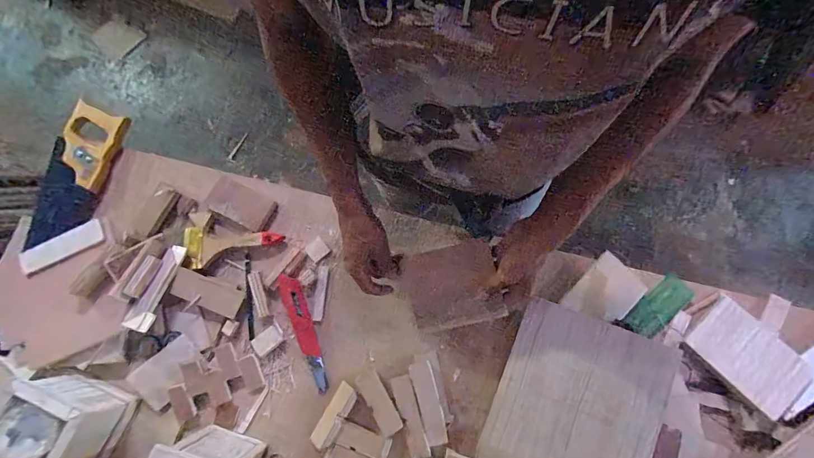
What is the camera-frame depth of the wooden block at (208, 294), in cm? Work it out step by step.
Edge pixels: (174, 278), (241, 306)
Actual size across the line of sight ≈ 11.1 cm
Size in pixels = √((241 − 174)² + (306 − 278)²) = 73 px
Focal length ≈ 390 px
Distance = focal length × actual size ÷ size in pixels = 390 × 11.1 ÷ 73 = 59.3 cm
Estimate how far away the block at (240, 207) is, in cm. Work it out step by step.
Edge pixels: (210, 190), (271, 221)
Actual size across the line of sight ≈ 11.4 cm
Size in pixels = √((271 − 210)² + (221 − 190)²) = 68 px
Distance = focal length × actual size ÷ size in pixels = 390 × 11.4 ÷ 68 = 65.4 cm
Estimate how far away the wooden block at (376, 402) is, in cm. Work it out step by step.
Edge pixels: (362, 371), (395, 433)
Actual size across the line of sight ≈ 10.4 cm
Size in pixels = √((395 − 362)² + (433 − 371)²) = 70 px
Distance = focal length × actual size ÷ size in pixels = 390 × 10.4 ÷ 70 = 57.9 cm
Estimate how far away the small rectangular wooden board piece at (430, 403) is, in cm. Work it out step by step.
Edge pixels: (417, 360), (440, 445)
Actual size across the line of sight ≈ 13.0 cm
Size in pixels = √((440 − 417)² + (445 − 360)²) = 88 px
Distance = focal length × actual size ÷ size in pixels = 390 × 13.0 ÷ 88 = 57.6 cm
